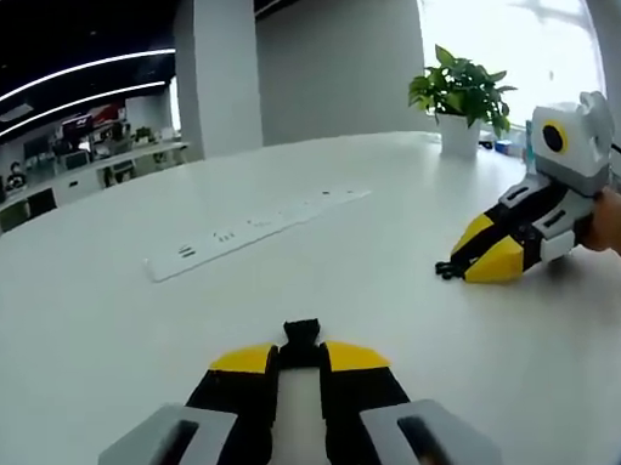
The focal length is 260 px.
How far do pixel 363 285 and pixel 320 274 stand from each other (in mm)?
34

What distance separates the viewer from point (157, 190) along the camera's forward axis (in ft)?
1.49

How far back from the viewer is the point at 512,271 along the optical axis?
144 millimetres

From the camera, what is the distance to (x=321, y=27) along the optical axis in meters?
2.19

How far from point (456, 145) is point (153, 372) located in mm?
879

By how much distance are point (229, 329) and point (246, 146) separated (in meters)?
2.55

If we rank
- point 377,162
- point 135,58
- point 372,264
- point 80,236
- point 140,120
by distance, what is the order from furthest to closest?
point 140,120, point 135,58, point 377,162, point 80,236, point 372,264

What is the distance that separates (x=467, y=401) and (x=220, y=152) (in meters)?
2.51

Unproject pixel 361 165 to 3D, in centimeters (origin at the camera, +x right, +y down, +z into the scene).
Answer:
(10.9, -14.0, 52.6)

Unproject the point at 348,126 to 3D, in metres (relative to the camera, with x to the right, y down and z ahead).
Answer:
(0.414, -1.121, 2.567)

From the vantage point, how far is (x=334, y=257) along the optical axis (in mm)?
212

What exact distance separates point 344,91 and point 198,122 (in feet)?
4.95

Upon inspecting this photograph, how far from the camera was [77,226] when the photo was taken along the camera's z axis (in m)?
0.31

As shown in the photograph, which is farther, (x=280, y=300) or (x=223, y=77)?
(x=223, y=77)

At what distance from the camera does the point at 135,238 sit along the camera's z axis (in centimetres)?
25.7

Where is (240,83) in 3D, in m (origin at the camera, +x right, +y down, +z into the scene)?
(-0.666, -1.455, 2.135)

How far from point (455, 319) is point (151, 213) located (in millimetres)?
394

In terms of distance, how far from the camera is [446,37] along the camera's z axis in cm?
154.8

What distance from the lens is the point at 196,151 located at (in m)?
2.24

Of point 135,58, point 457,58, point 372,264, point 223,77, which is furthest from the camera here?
point 135,58

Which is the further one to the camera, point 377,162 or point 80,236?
point 377,162

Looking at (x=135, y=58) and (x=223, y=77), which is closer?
(x=223, y=77)

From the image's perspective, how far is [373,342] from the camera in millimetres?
131
